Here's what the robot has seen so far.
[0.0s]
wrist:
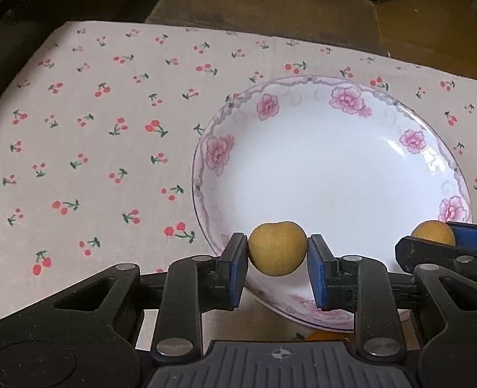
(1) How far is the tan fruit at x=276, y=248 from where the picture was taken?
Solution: Somewhere near 14.9 cm.
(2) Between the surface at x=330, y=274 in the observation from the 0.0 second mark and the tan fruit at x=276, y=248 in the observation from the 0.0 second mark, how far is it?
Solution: Somewhere around 4.0 cm.
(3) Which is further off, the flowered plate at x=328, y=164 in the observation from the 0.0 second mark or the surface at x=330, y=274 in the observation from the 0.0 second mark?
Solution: I think the flowered plate at x=328, y=164 in the observation from the 0.0 second mark.
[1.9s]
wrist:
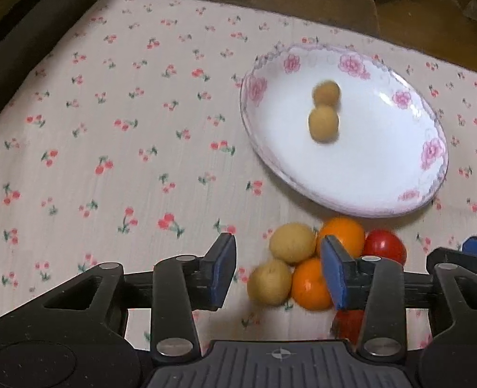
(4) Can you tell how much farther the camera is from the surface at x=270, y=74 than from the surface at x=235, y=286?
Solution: The surface at x=270, y=74 is 7.3 cm farther back.
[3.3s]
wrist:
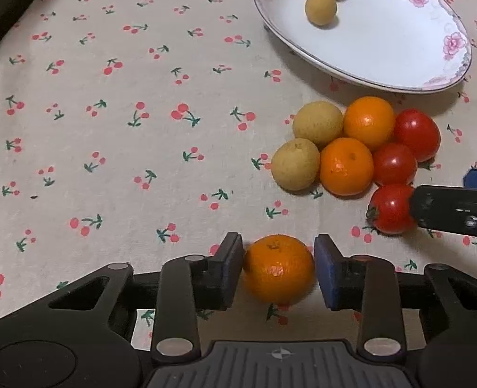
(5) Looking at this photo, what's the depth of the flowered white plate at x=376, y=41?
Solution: Looks like 25.8 cm.
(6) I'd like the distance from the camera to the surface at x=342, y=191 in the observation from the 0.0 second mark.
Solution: Maybe 24.2 cm.
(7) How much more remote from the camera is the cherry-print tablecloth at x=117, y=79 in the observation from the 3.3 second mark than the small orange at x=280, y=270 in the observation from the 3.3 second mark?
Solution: It's 8.2 cm deeper.
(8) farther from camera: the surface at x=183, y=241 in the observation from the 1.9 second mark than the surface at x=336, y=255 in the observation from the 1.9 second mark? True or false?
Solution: true
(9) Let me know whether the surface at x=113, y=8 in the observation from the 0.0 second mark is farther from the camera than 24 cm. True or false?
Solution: true
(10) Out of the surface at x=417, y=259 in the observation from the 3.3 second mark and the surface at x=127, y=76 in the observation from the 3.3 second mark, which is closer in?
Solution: That would be the surface at x=417, y=259 in the observation from the 3.3 second mark.
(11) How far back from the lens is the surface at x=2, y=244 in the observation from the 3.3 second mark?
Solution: 17.6 cm.
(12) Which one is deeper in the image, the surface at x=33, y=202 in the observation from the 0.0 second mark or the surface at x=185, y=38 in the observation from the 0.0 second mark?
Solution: The surface at x=185, y=38 in the observation from the 0.0 second mark is deeper.
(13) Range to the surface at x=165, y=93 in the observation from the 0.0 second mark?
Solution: Its depth is about 28.7 cm.
